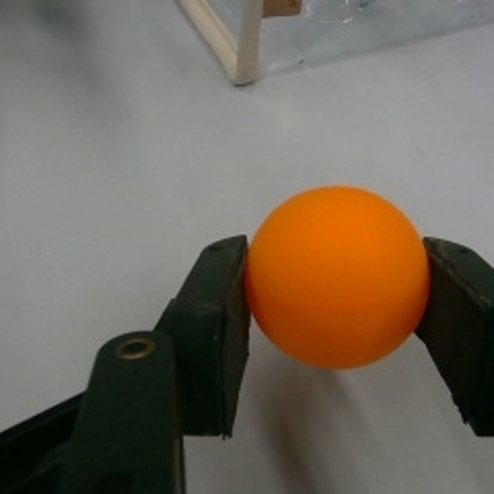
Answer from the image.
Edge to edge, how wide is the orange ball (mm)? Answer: Approximately 32 mm.
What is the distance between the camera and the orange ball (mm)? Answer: Depth: 71 mm.
